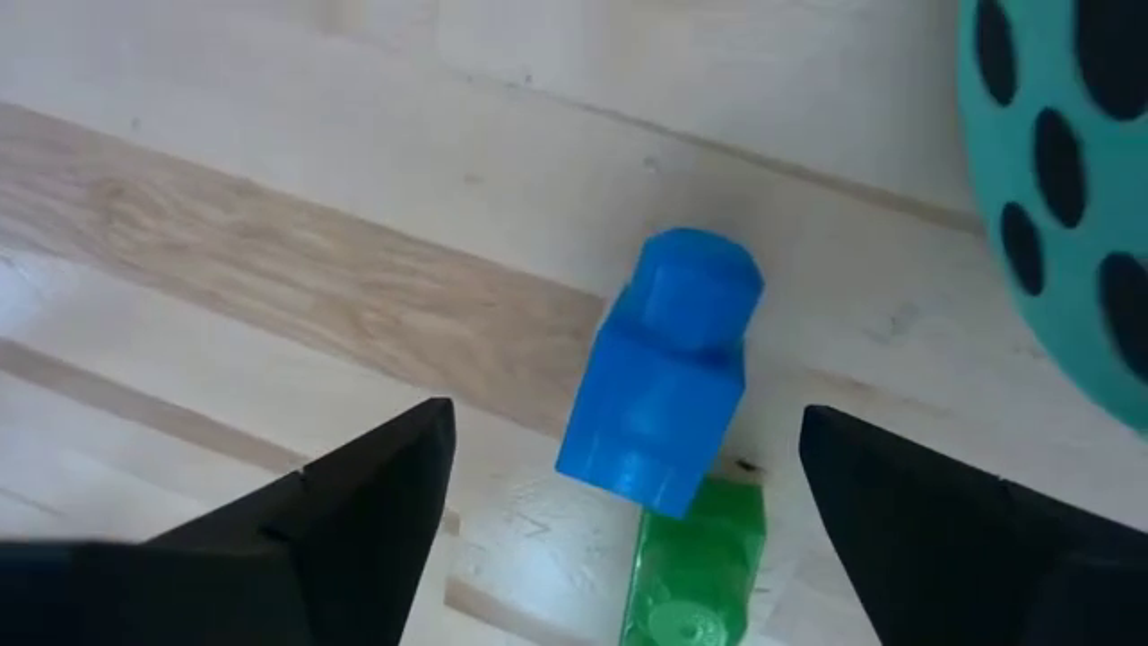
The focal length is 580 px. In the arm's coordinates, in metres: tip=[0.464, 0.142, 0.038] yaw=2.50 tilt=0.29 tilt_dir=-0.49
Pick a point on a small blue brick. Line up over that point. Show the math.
Small blue brick: pixel (655, 381)
Spot straight below the gripper: (642, 392)
Gap right in the image ≈ 0.003 m
Gap up in the image ≈ 0.003 m
Image right, in the arm's axes = (cos(yaw), sin(yaw)) = (cos(2.50), sin(2.50)) = (-0.801, 0.598)
Image up, in the arm's axes = (-sin(yaw), cos(yaw)) = (-0.598, -0.801)
Move = gap right * image right + gap up * image up = 0.003 * (-0.801, 0.598) + 0.003 * (-0.598, -0.801) = (-0.004, -0.001) m
New position = tip + move = (0.464, 0.142) + (-0.004, -0.001) = (0.460, 0.141) m
Length of the move = sqrt((-0.004)^2 + (-0.001)^2) = 0.004 m
Lined up before the move (within 0.02 m)? 0.004 < 0.02, so yes
